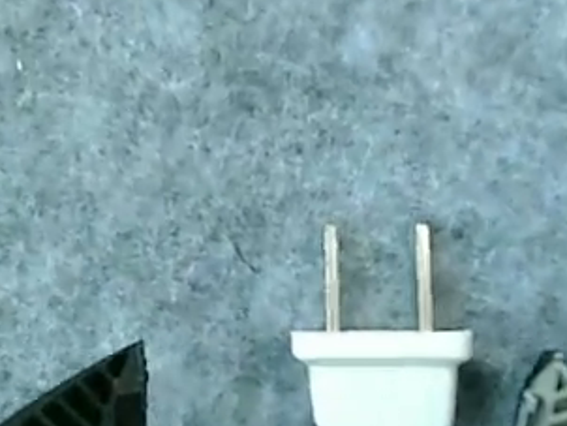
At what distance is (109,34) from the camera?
125mm

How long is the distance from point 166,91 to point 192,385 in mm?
45

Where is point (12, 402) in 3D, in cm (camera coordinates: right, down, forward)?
(-4.4, 3.1, 13.2)

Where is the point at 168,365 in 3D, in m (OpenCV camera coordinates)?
(-0.018, 0.024, 0.130)

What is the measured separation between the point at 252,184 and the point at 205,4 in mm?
27

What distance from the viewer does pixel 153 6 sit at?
124 mm

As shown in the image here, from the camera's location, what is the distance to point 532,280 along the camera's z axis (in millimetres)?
125

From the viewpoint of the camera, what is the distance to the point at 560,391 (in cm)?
11.4

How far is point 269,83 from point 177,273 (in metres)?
0.03

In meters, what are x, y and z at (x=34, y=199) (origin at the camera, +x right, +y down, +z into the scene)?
(-0.039, -0.002, 0.128)

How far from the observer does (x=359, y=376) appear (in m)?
0.11

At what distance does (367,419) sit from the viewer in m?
0.11

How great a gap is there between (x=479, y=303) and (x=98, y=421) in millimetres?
57

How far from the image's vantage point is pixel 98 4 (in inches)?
4.91

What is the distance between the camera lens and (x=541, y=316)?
12.5cm

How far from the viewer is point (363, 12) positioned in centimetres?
12.2

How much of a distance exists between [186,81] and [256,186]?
19mm

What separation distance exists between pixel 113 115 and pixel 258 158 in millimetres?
23
